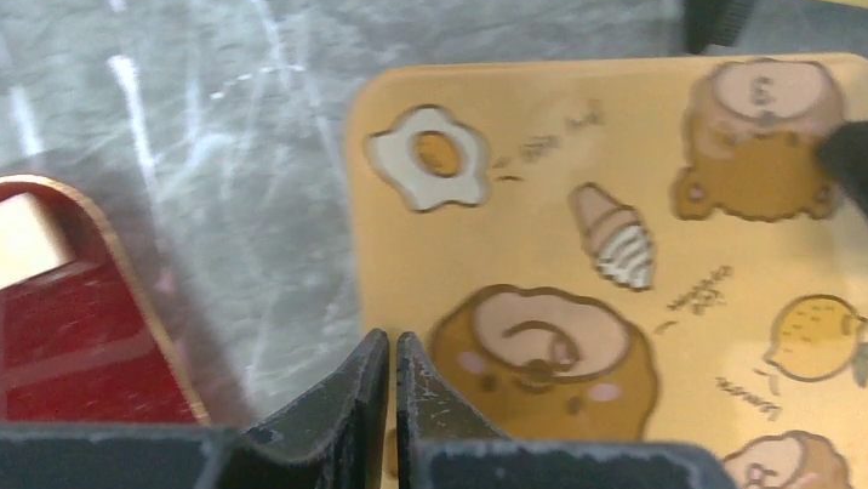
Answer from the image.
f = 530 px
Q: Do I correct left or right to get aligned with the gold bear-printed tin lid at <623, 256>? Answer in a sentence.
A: To bring the tool in line with the gold bear-printed tin lid at <623, 256>, nudge it right.
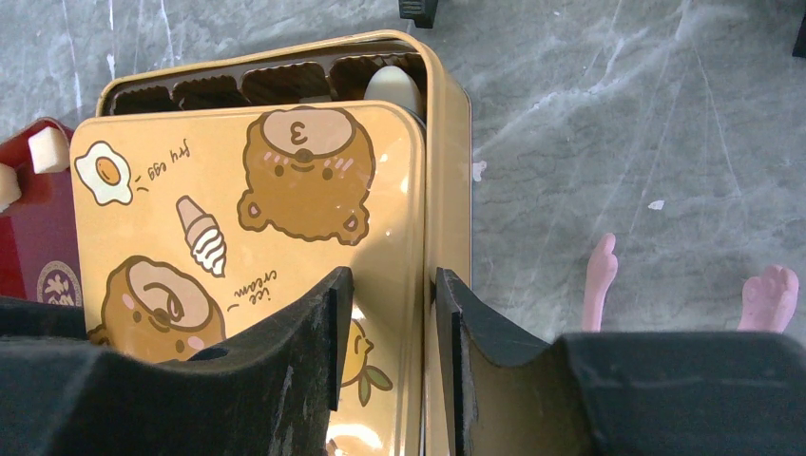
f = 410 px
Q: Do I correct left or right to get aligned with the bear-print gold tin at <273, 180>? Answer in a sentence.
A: To bring the tool in line with the bear-print gold tin at <273, 180>, nudge it left.
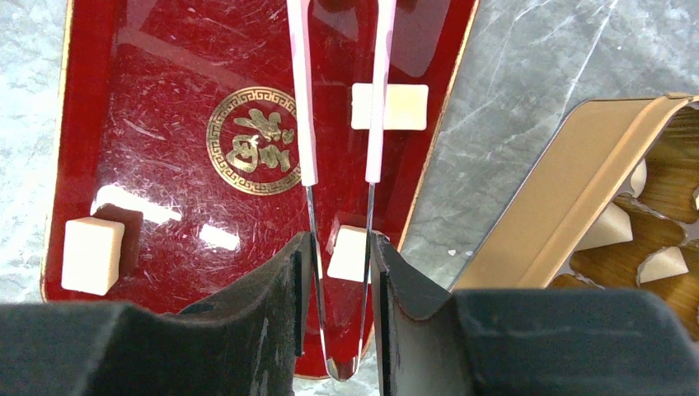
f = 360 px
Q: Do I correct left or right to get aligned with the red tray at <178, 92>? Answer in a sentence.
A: To bring the tool in line with the red tray at <178, 92>, nudge it left.
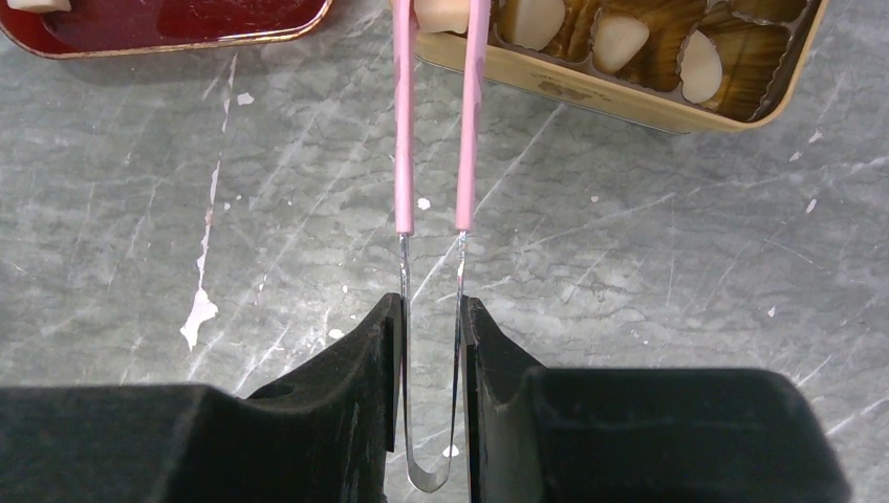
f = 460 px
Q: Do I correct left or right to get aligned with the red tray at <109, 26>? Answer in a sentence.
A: To bring the tool in line with the red tray at <109, 26>, nudge it left.
